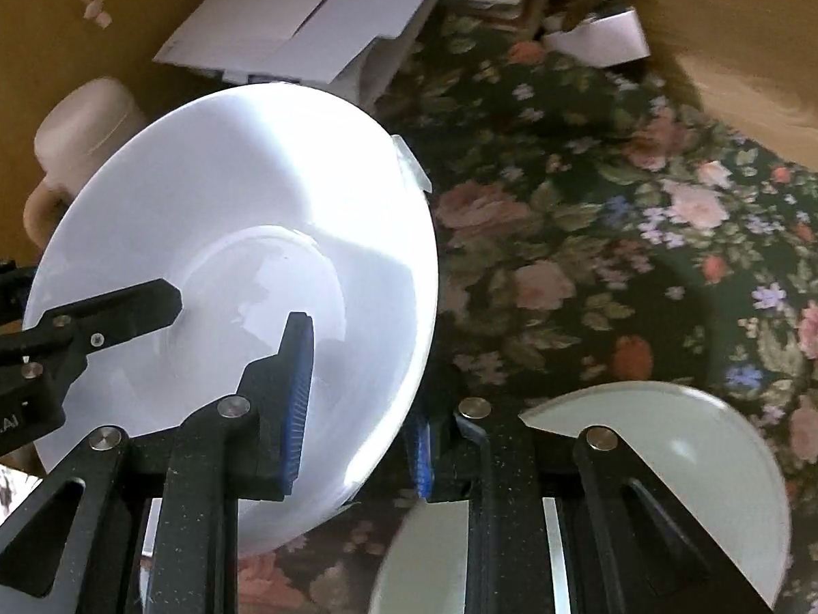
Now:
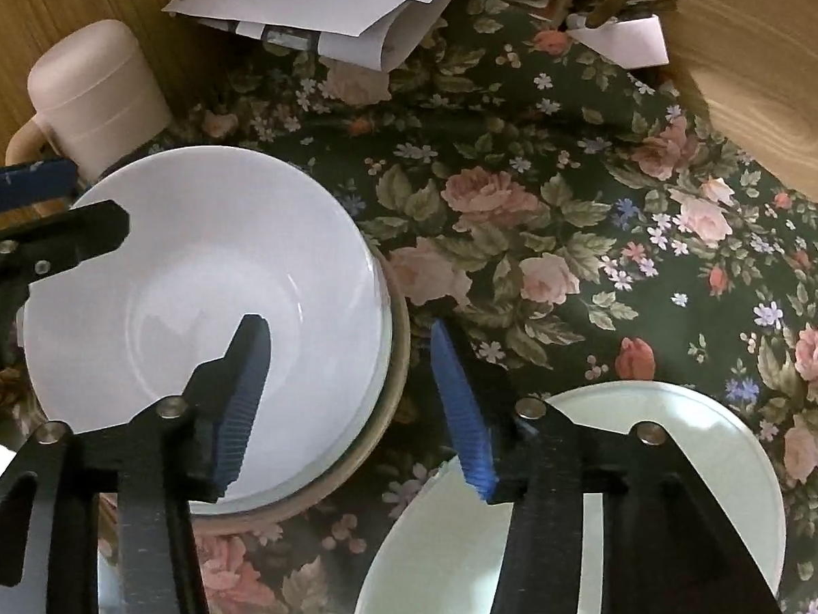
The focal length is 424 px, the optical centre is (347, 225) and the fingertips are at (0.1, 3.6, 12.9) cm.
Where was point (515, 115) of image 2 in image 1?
[501, 125]
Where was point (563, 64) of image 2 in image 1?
[540, 73]
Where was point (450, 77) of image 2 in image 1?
[433, 98]
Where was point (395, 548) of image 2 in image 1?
[401, 550]
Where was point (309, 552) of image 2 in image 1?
[331, 557]
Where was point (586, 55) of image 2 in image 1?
[561, 62]
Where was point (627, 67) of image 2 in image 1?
[605, 66]
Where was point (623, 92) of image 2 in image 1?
[603, 92]
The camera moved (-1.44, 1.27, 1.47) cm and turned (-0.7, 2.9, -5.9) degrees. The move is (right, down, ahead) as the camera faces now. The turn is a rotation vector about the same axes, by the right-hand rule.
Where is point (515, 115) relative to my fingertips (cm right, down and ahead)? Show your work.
Match in image 1: (501, 125)
Lens distortion: too large to triangulate
Depth by eye ≈ 25.9 cm
Right of the camera ≈ 11.1 cm
Down from the camera ≈ -7.3 cm
From the fingertips = (right, down, depth) - fingertips = (11.1, -7.3, 25.9) - (0.1, 3.6, 12.9) = (11.0, -10.9, 13.0) cm
Between the fingers? no
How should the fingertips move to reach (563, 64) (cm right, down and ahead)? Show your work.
Match in image 1: (540, 73)
Lens distortion: too large to triangulate
Depth by eye ≈ 21.5 cm
Right of the camera ≈ 12.8 cm
Down from the camera ≈ -9.6 cm
From the fingertips = (right, down, depth) - fingertips = (12.8, -9.6, 21.5) - (0.1, 3.6, 12.9) = (12.7, -13.2, 8.6) cm
Between the fingers? no
